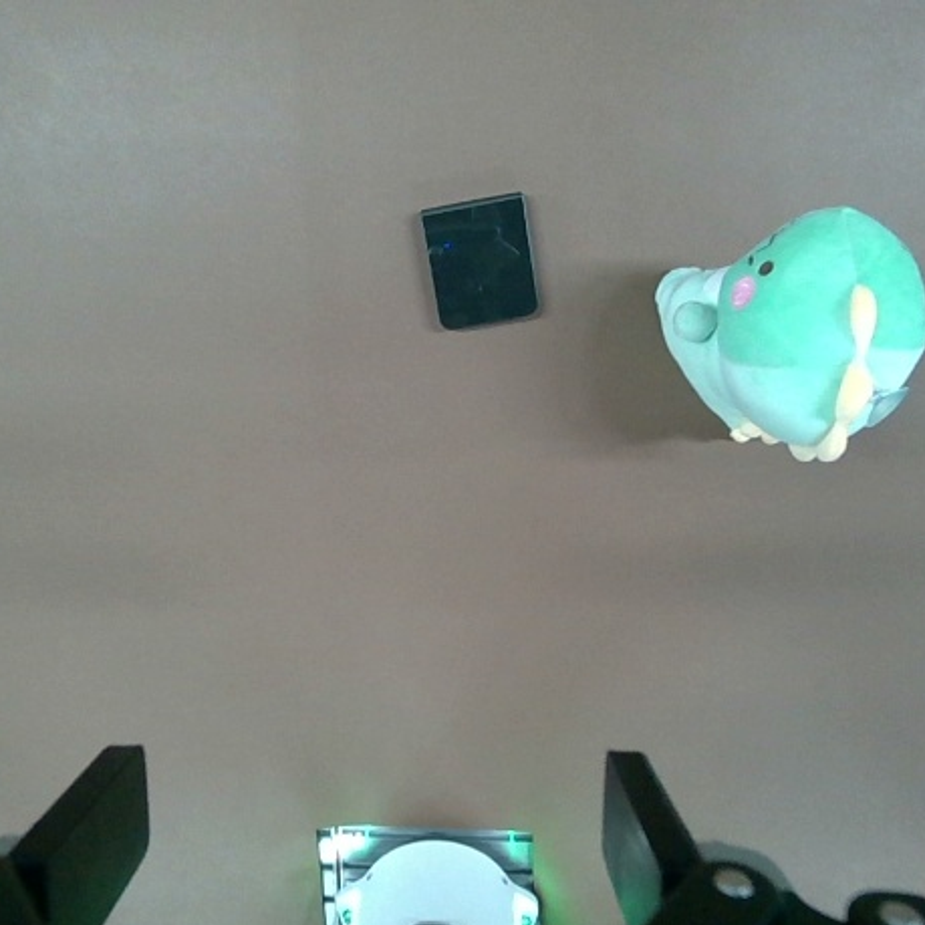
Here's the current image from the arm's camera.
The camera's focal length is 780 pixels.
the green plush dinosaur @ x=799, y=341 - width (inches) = 5.5
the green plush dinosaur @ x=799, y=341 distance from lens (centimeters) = 40.9
